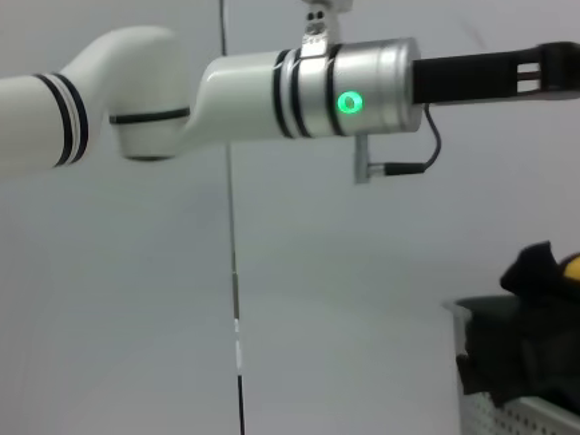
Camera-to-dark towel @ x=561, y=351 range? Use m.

0.458 meters

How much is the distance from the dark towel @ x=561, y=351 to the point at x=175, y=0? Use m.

0.464 meters

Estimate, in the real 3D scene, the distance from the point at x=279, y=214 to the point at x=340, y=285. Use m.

0.089 meters

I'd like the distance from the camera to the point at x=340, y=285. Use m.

0.775 meters

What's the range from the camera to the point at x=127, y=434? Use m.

0.753 meters

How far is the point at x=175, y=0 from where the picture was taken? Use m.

0.737 meters

